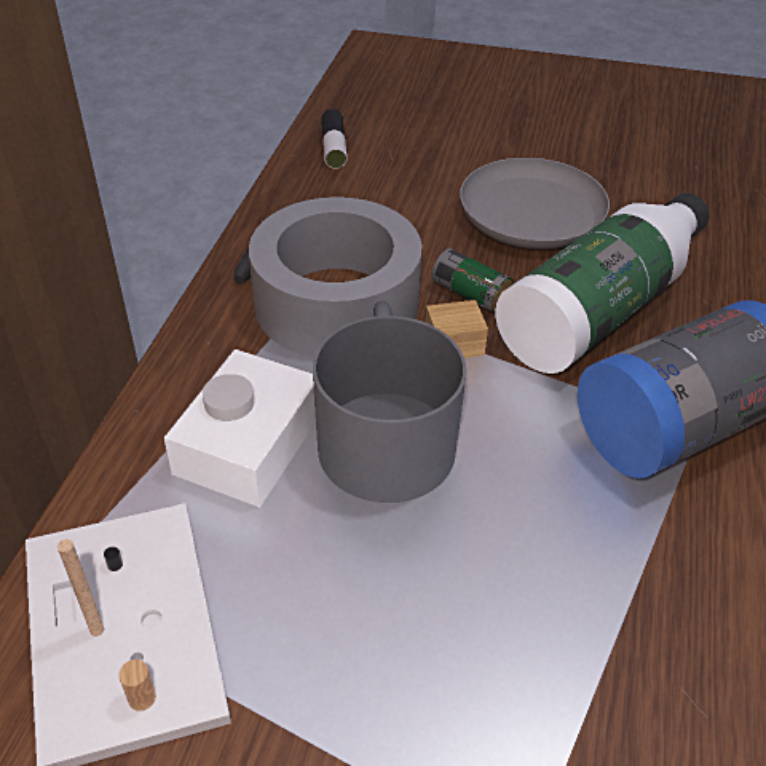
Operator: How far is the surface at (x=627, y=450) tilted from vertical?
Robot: 0 deg.
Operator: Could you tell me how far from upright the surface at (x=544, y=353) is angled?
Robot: 0 deg.
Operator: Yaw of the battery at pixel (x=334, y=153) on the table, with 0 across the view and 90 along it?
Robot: 85 deg.
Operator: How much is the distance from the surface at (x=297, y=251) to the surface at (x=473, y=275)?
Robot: 12 centimeters.
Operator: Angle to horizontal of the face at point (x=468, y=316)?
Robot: 0 deg.
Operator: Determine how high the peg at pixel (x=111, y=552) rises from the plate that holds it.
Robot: 1 centimeter.
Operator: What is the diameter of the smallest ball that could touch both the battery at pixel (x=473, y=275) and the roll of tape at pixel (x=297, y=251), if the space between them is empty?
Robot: 1 centimeter.
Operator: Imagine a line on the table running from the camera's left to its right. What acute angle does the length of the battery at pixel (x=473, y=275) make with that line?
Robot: 40 deg.
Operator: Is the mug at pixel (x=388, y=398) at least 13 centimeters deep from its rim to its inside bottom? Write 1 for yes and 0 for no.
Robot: 0
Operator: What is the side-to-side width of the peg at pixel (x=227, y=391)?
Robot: 3 centimeters.
